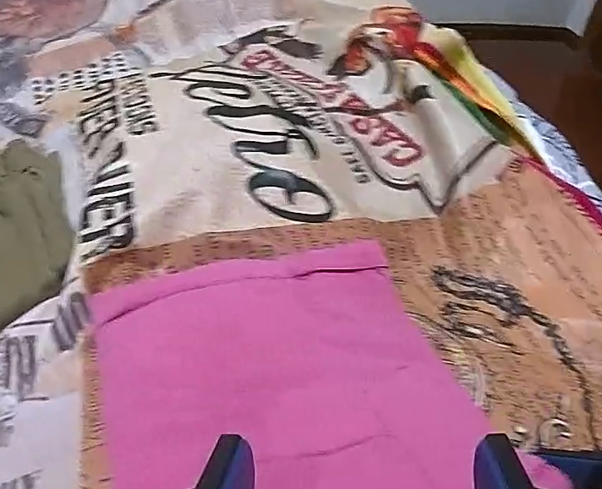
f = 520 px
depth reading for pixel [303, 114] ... 437 mm
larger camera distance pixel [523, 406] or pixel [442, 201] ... pixel [442, 201]
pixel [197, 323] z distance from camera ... 253 mm
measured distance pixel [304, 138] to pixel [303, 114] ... 38 mm
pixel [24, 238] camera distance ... 350 mm
